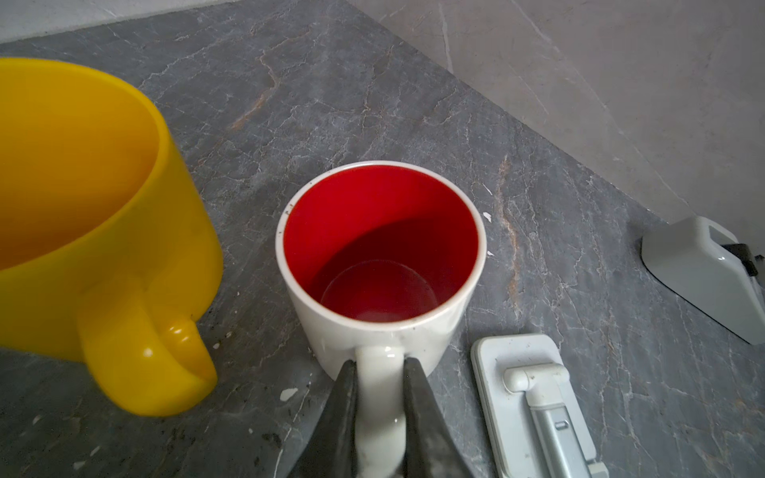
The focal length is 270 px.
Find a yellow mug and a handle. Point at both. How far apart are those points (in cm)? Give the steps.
Yellow mug: at (112, 256), depth ≈ 7.7 cm
Handle: at (147, 357), depth ≈ 7.5 cm
Offset across the image ≈ 2.9 cm
Depth offset = 7.7 − 7.5 = 0.2 cm
Total distance = √(offset across the image² + depth offset²) = √(2.9² + 0.2²) = 2.9 cm
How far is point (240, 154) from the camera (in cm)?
21.7
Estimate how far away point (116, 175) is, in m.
0.121
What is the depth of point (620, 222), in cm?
30.4
